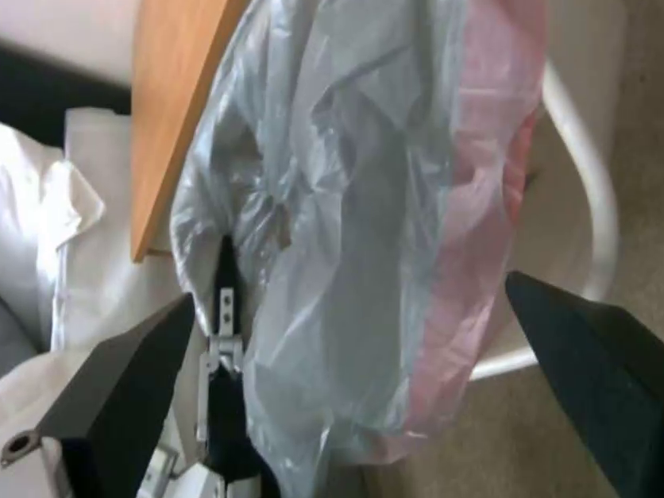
How much further from the camera does point (x=33, y=119) appear to be than point (x=617, y=421)?
Answer:
21.9 inches
Less than 40 inches from the camera: is that where point (x=114, y=284) is? (yes/no)
Answer:
yes
how far away is point (x=33, y=119) from point (x=508, y=476)
Answer:
33.7 inches
depth check: point (x=112, y=121) vs point (x=519, y=464), which is farther
Answer:
point (x=112, y=121)
